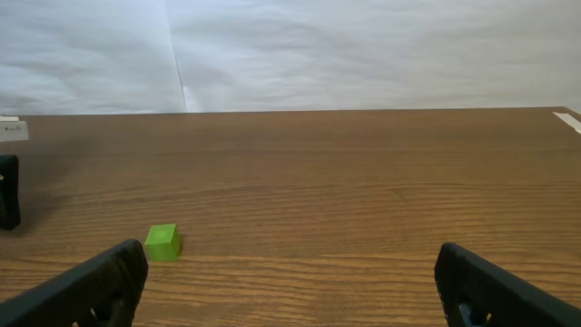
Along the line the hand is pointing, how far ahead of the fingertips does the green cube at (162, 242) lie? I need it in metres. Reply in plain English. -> Along the gripper's pointing direction, the green cube at (162, 242) lies ahead of the fingertips by 0.148 metres.
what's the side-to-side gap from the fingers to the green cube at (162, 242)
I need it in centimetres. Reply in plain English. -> The lateral move that lines the hand up with the green cube at (162, 242) is 12.8 centimetres left.
